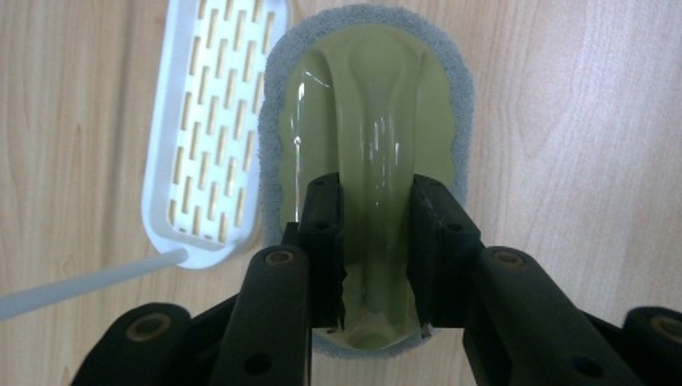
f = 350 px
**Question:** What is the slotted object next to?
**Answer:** The slotted object is next to the scrubber.

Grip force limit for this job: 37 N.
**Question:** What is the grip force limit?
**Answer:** 37 N

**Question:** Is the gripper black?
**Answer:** Yes, it is black.

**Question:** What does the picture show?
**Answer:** A black gripper is around the green handle of a grey-edged scrubber, with a white slotted object beside it on a wood-grain surface.

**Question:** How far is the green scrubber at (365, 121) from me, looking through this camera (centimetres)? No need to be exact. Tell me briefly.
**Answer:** The depth is 9 centimeters.

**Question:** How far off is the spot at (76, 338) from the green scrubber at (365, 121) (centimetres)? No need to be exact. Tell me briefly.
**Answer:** approx 29 centimeters

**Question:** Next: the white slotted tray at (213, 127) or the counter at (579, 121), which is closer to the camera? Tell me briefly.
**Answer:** Closer: the counter

